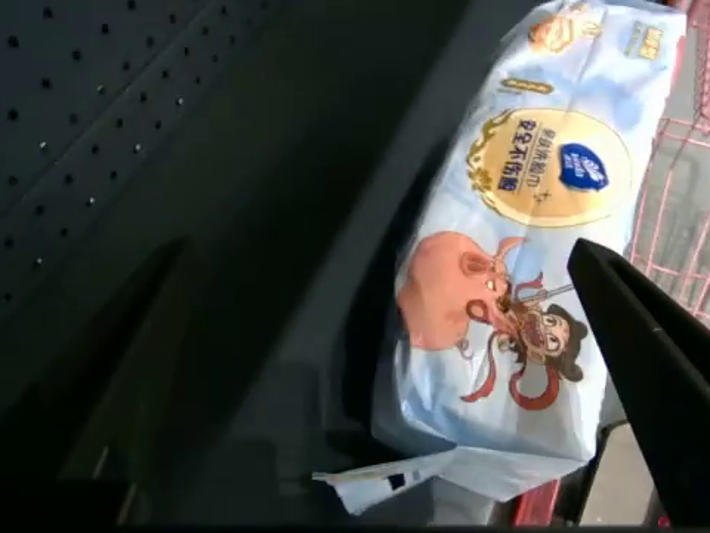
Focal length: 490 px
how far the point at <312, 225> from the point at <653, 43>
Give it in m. 0.208 m
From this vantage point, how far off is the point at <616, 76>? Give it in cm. 21.5 cm
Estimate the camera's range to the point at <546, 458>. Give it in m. 0.144 m
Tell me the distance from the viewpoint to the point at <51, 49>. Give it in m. 0.268 m
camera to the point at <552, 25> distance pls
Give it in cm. 23.7 cm
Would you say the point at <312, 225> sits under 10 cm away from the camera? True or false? False
